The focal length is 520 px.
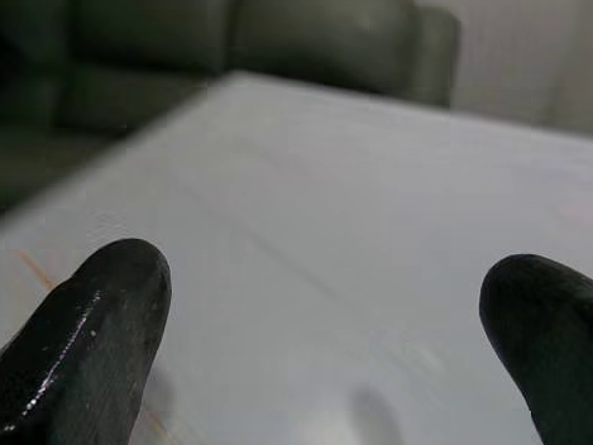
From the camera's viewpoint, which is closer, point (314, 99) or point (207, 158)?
point (207, 158)

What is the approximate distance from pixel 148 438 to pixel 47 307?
115 millimetres

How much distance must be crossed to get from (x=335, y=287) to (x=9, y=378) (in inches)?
8.76

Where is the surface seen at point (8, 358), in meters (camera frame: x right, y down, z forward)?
(-0.036, 0.017, 0.063)

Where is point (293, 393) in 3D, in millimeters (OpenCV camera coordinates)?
(-1, 66, 198)

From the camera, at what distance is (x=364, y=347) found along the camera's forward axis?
0.230 m

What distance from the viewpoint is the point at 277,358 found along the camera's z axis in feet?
0.705

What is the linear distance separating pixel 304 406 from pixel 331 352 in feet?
0.118

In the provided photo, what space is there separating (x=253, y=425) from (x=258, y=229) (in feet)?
0.529

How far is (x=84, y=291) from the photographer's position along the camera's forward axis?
0.075 m

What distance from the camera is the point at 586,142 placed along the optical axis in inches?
28.47

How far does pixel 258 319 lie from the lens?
23.9 cm

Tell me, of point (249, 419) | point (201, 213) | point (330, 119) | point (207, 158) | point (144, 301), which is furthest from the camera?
point (330, 119)

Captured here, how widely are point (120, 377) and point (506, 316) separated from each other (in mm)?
68

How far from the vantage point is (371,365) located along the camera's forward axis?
0.718 ft

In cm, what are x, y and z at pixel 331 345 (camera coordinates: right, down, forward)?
(1.6, 5.5, 22.8)

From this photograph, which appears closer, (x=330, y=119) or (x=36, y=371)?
(x=36, y=371)

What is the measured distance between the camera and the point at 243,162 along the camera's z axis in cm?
44.6

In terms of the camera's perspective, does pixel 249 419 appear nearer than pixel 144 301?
No

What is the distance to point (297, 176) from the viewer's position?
0.434 m

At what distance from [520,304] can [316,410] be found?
0.120 metres

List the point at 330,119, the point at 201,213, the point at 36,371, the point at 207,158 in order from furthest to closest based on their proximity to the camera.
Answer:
the point at 330,119
the point at 207,158
the point at 201,213
the point at 36,371

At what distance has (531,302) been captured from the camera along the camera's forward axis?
0.087 meters
